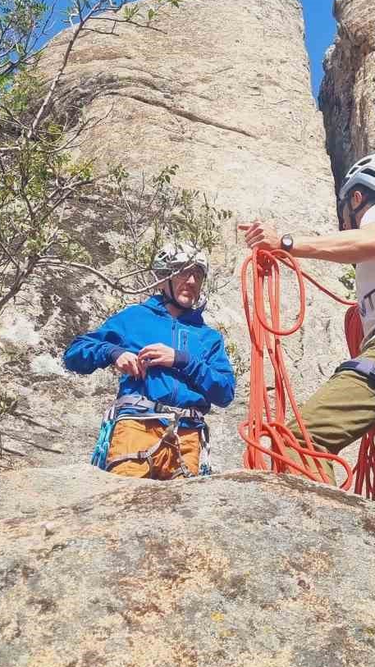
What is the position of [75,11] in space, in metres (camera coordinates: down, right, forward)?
(-3.04, -1.06, 9.92)

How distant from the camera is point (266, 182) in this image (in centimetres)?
1692

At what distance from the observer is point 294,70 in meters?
21.7

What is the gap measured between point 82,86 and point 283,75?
4.28 metres

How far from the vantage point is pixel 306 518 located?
4.28m

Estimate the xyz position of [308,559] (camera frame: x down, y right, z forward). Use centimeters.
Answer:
(87, 47, 408)

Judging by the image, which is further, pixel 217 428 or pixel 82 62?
pixel 82 62

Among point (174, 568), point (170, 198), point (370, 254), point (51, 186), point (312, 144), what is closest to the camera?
point (174, 568)

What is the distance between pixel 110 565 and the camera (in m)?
3.98

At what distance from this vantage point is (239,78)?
20.5 meters

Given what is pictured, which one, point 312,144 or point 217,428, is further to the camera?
point 312,144

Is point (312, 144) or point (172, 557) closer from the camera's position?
point (172, 557)

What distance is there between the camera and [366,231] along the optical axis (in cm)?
648

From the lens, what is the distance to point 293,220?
16.1 metres

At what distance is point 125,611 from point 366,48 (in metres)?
16.1

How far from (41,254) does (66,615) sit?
23.7ft

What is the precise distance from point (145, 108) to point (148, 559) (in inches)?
607

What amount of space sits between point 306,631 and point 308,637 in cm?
3

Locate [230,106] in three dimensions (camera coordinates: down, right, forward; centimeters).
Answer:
(-424, 79, 1946)

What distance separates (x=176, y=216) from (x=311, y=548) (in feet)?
34.5

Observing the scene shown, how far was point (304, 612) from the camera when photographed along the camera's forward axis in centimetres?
389

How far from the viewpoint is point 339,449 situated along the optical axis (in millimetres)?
6247

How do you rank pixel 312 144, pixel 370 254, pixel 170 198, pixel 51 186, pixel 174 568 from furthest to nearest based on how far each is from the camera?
pixel 312 144 → pixel 170 198 → pixel 51 186 → pixel 370 254 → pixel 174 568
